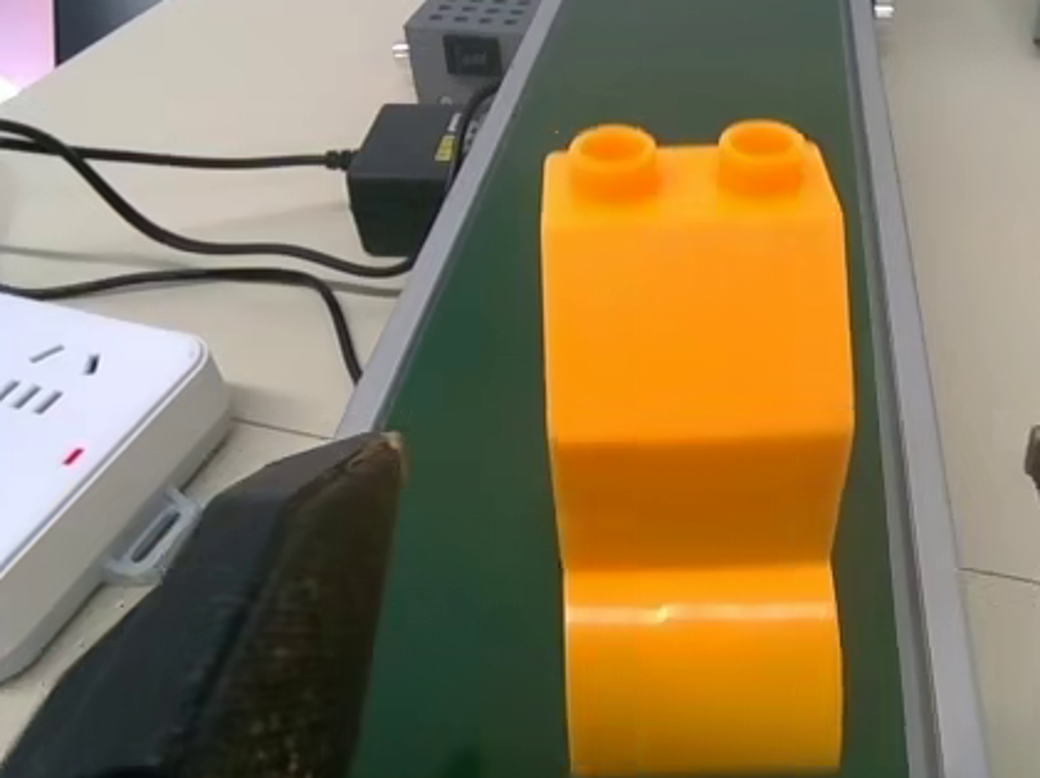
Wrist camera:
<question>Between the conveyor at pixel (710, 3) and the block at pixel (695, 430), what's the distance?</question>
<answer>9.4 inches</answer>
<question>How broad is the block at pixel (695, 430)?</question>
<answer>1.2 inches</answer>
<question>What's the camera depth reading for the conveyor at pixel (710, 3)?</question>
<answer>12.0 inches</answer>
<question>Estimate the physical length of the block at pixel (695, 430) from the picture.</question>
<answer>2.8 inches</answer>
